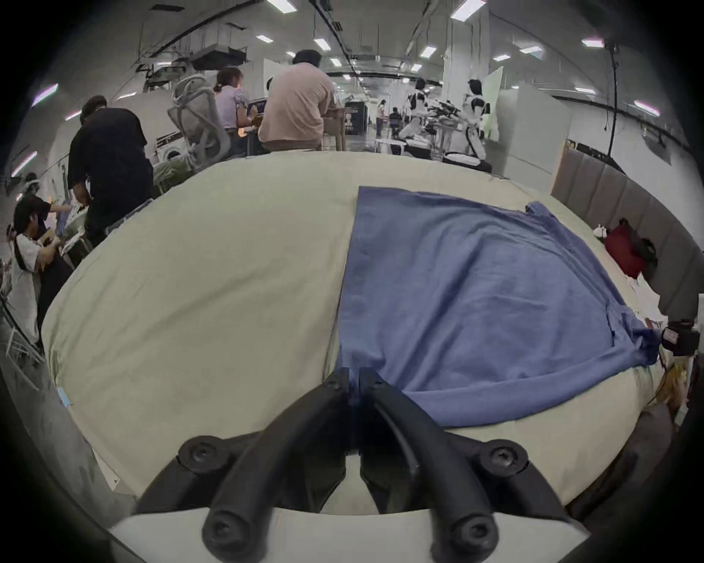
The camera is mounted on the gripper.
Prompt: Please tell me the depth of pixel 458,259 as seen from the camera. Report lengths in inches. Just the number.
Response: 10.0

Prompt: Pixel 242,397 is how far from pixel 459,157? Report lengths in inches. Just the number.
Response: 127.0

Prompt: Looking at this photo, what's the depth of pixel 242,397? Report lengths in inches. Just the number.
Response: 5.2

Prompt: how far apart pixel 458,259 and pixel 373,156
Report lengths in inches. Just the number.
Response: 29.6

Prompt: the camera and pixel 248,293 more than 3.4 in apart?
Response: yes

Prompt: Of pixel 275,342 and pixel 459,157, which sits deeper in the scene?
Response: pixel 459,157

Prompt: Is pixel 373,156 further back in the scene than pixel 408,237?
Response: yes

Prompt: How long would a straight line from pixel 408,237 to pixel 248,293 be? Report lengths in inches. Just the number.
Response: 8.7

